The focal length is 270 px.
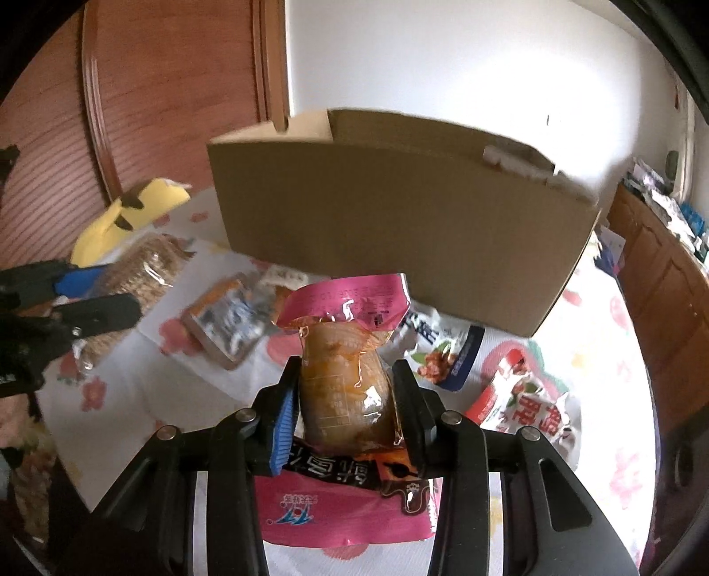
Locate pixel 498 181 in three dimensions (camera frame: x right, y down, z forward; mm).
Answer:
(85, -62, 125)

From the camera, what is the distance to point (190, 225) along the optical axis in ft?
1.07

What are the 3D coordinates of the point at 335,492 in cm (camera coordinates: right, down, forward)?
(-0.3, 6.5, 7.2)

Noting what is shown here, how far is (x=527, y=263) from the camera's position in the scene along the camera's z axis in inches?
5.83

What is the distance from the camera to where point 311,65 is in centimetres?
147.4

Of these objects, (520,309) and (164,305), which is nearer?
(520,309)

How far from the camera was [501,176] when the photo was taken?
0.400 ft

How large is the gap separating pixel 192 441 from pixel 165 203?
0.63m

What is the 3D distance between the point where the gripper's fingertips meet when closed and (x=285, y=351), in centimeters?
6.9

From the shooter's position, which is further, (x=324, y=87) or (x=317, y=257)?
(x=324, y=87)

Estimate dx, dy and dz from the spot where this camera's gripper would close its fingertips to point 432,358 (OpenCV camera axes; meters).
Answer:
(0.052, 0.003, 0.030)

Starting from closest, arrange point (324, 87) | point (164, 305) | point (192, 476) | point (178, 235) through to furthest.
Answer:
1. point (192, 476)
2. point (164, 305)
3. point (178, 235)
4. point (324, 87)

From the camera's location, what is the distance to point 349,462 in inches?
3.11

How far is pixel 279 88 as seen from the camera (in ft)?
4.99

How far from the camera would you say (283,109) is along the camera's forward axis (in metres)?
1.66

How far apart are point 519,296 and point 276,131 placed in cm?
29.3

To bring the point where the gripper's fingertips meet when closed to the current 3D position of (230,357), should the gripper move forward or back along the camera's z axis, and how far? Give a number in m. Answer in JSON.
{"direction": "forward", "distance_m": 0.045}

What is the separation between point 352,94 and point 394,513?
2.10 metres

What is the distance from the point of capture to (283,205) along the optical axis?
0.20 metres

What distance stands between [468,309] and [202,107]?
0.98 metres

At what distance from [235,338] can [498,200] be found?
0.19 m

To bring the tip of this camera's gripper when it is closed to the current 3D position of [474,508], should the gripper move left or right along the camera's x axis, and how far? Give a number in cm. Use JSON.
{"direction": "right", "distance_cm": 2.6}

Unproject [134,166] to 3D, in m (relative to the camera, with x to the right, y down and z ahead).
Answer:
(-0.597, -0.360, 0.535)

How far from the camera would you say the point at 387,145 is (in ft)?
0.46

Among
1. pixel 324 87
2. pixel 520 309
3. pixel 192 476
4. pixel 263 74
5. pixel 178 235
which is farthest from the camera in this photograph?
pixel 324 87

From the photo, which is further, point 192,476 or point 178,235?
point 178,235

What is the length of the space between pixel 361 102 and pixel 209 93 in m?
1.28
